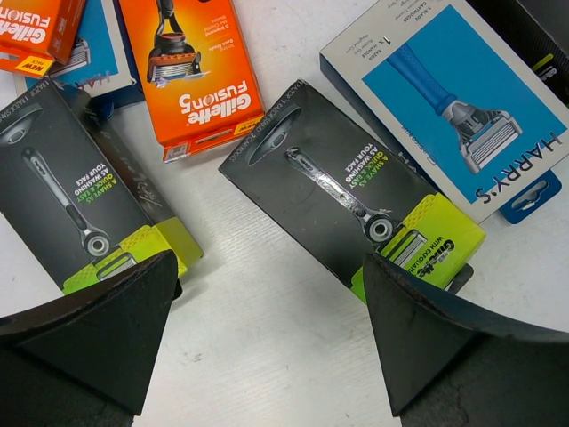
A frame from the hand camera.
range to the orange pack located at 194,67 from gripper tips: 23.4 centimetres
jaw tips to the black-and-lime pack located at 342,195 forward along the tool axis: 9.7 centimetres
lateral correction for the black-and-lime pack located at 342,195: Right
